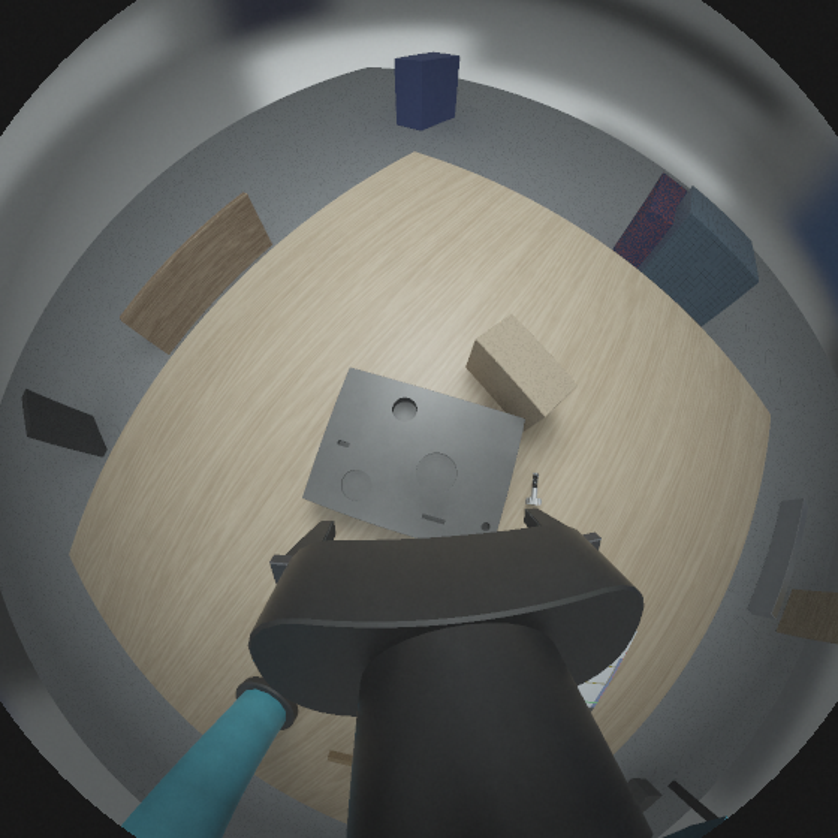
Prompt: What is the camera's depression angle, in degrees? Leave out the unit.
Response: 76

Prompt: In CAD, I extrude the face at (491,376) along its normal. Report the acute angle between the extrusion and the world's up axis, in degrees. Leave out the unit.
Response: 90

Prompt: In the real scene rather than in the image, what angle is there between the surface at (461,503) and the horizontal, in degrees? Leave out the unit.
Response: 0

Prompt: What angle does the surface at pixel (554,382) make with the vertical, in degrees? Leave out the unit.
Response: 90

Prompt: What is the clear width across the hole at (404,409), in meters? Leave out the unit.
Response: 0.03

